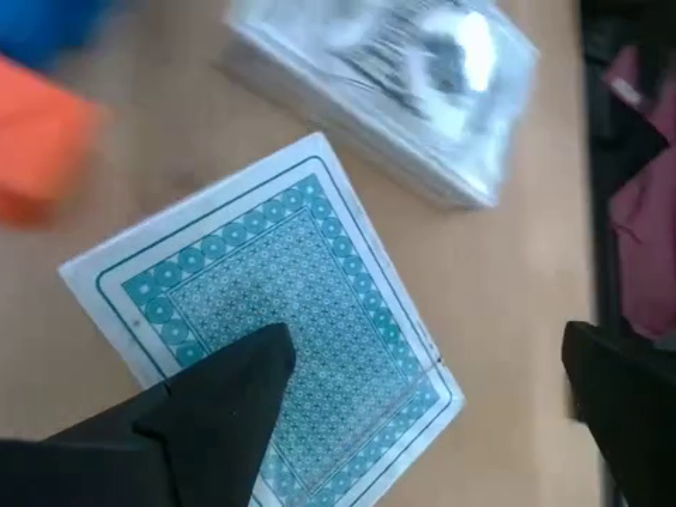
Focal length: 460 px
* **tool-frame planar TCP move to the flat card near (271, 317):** Left by 3.4 cm / up by 0.8 cm.
